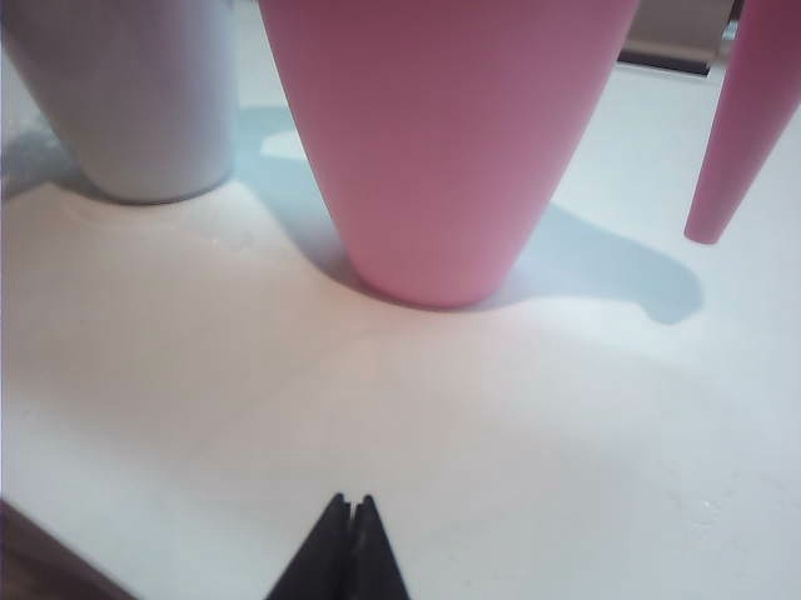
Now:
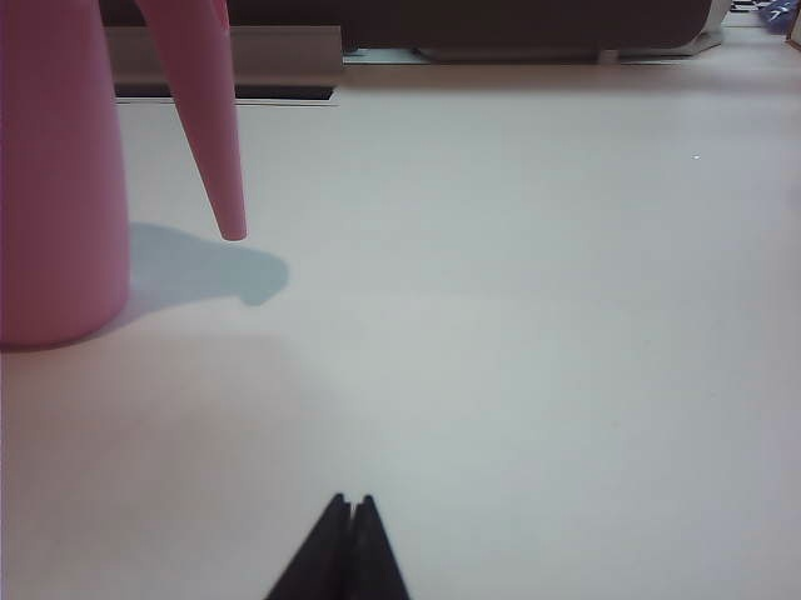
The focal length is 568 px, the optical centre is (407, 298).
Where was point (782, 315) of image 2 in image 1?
out of view
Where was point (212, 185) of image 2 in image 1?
[723, 169]
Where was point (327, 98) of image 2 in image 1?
[705, 74]
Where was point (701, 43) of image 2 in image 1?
out of view
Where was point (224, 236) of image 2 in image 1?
[686, 237]
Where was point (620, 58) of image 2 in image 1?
out of view
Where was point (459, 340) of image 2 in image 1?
out of view
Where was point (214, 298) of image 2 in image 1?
[607, 301]
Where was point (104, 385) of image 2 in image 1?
[490, 378]
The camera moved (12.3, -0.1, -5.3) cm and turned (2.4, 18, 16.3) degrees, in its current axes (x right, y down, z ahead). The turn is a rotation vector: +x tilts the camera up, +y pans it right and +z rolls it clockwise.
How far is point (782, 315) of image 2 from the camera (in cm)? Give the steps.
In image 1: out of view, so can't triangulate
Depth ~ 31.6 cm
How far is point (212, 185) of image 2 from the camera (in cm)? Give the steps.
In image 1: (723, 169)
Lens distortion: small
Corrected for the turn = (723, 169) rotated by (-2.4, -18, -16.3) degrees = (480, 155)
Shift in x = 480 - 212 = 268 px
Pixels from centre = 480 - 407 = 73 px
Depth = (focal length * move right - pixels from centre * move ahead) / shift = (568 * 12.3 - 73 * (-5.3)) / 268 = (6986.4 - (-386.9)) / 268 = 7373.3 / 268 = 27.5 cm
